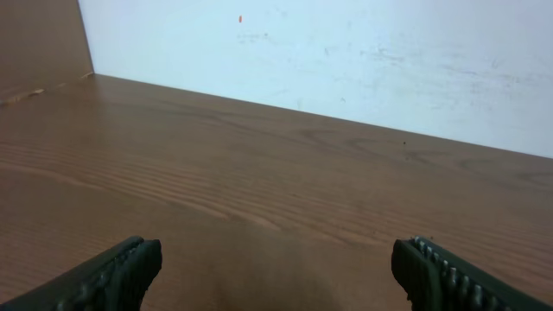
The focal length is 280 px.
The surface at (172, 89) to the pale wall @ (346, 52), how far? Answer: About 0.390 metres
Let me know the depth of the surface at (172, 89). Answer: About 0.638 metres
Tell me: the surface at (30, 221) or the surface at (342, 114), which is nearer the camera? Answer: The surface at (30, 221)
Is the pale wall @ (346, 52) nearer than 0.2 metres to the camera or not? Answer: No
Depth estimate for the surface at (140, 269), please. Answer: About 0.089 metres
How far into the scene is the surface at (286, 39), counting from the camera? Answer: About 0.549 metres
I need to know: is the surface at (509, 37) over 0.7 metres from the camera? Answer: No
